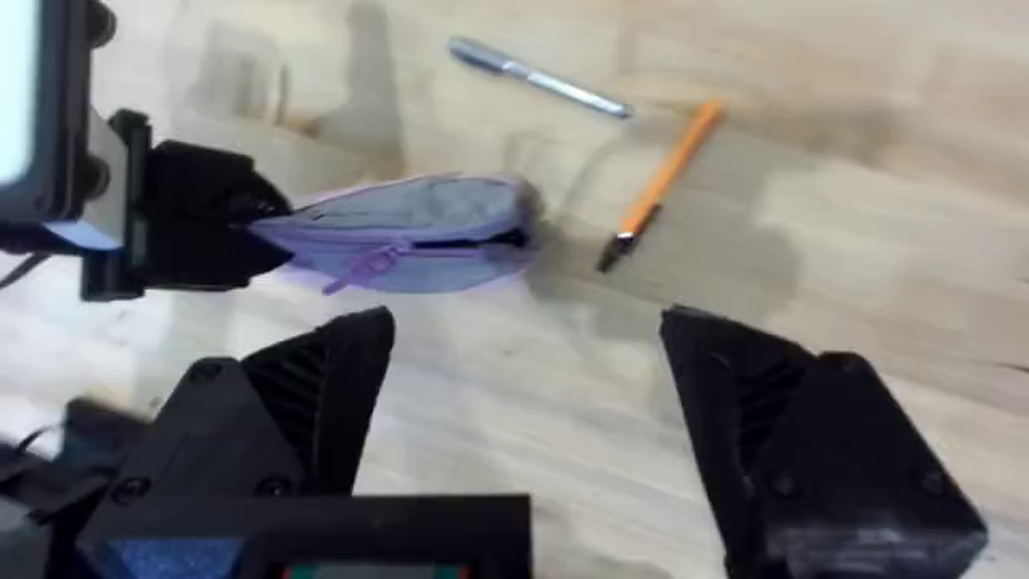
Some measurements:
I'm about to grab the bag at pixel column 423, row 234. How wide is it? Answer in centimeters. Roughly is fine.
Just about 8 centimeters.
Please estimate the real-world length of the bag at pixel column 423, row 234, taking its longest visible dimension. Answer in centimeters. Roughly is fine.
Roughly 18 centimeters at its longest.
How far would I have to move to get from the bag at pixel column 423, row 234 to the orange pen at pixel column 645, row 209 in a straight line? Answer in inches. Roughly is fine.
Around 6 inches.
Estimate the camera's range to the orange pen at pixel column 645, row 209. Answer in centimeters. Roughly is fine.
I'd say 43 centimeters.
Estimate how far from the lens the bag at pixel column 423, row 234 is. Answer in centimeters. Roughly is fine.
Maybe 37 centimeters.
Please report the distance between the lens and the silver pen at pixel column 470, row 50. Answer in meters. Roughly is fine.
Maybe 0.43 meters.
